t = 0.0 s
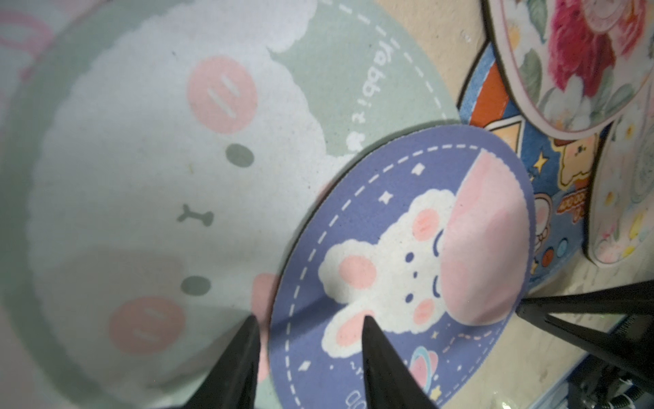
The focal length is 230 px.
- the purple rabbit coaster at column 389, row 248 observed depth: 11.2 centimeters
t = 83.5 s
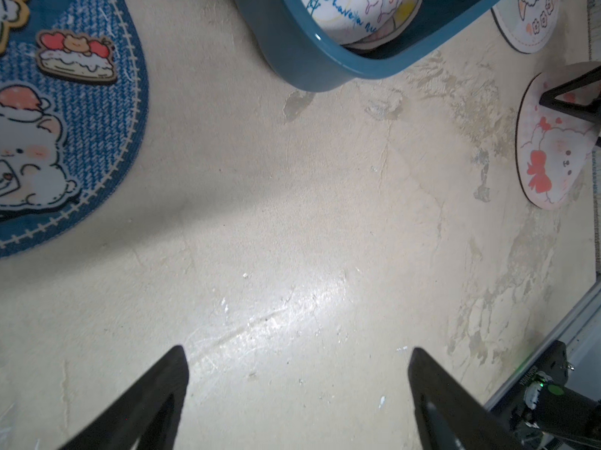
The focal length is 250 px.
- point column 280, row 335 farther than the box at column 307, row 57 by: 6.4 centimeters
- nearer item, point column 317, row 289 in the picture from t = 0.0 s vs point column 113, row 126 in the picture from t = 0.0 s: point column 113, row 126 in the picture from t = 0.0 s
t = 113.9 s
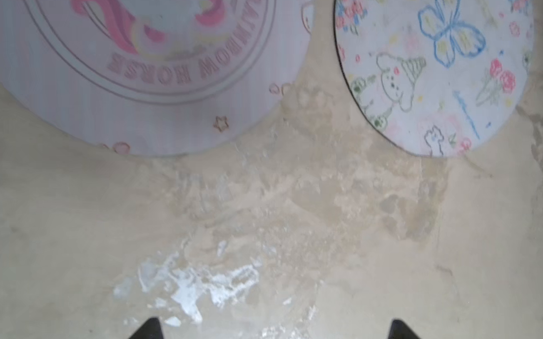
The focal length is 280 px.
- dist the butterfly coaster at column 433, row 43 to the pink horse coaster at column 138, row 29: 18.6 centimeters
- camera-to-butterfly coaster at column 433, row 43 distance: 19.1 centimeters
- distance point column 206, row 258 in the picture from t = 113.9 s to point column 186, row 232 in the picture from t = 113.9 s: 1.8 centimeters
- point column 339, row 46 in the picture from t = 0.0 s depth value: 8.3 centimeters
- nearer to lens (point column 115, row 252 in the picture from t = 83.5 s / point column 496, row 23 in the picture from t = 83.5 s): point column 115, row 252 in the picture from t = 83.5 s
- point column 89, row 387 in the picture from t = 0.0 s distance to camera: 7.8 centimeters
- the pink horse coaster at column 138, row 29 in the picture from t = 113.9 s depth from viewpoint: 14.8 centimeters
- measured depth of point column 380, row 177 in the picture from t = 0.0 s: 10.0 centimeters
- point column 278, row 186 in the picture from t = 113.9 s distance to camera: 16.7 centimeters
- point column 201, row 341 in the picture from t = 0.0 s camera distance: 8.9 centimeters
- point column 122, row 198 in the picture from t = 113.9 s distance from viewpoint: 14.8 centimeters
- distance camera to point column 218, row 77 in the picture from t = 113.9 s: 15.7 centimeters
